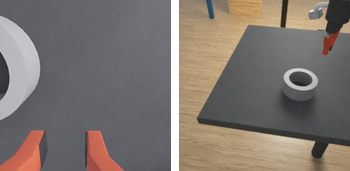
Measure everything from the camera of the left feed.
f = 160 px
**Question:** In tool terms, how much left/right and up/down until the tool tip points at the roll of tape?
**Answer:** 1.9 inches to the left, then 1.8 inches up

